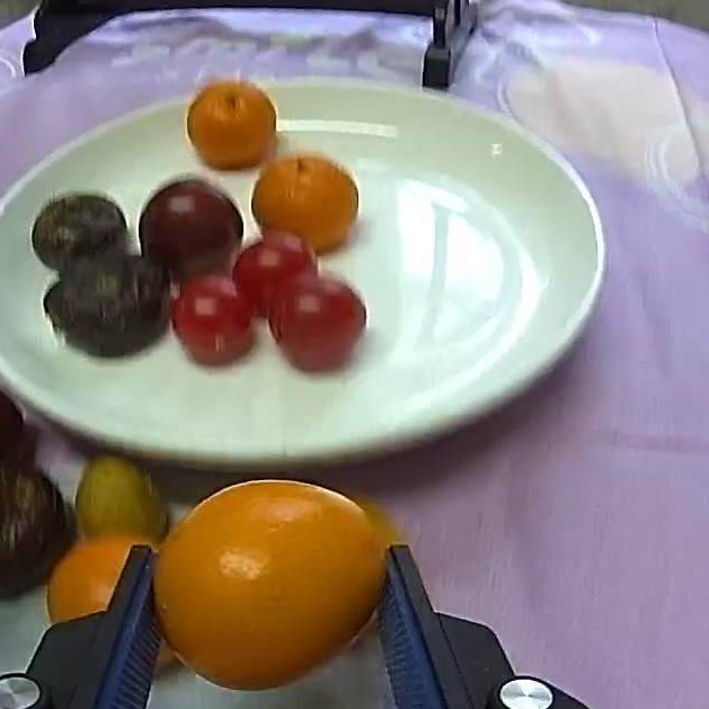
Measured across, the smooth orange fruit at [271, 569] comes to 38 mm.
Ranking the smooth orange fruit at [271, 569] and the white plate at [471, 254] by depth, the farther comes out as the white plate.
